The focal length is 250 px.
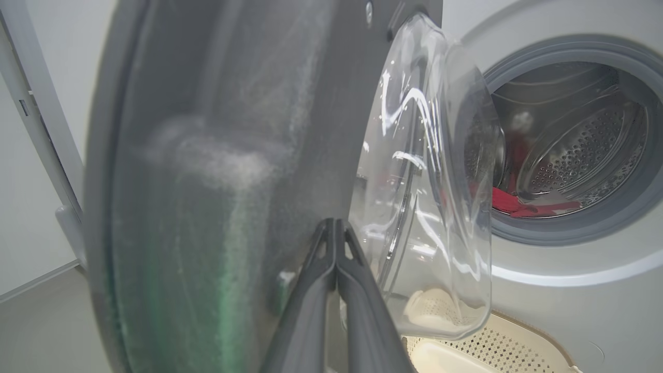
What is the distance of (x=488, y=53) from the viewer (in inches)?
14.30

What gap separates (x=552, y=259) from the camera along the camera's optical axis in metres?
0.428

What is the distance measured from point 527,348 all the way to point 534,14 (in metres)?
0.564

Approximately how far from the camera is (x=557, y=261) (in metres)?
0.425

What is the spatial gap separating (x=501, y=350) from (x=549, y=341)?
89 mm

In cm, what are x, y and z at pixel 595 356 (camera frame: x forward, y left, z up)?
(43.8, -49.3, -29.9)

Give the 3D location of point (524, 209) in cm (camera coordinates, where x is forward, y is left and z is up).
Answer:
(47.6, -37.1, -2.4)

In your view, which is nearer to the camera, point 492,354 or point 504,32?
point 504,32

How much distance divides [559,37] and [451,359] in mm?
604

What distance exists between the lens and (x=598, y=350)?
431 mm

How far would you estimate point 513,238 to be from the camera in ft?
1.474

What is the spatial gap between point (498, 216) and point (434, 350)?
0.324 meters

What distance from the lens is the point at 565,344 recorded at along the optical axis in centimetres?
46.0

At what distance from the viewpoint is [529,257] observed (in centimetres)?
44.7

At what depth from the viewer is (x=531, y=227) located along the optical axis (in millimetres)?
440

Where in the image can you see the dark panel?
[207, 155]

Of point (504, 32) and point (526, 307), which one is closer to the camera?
point (504, 32)
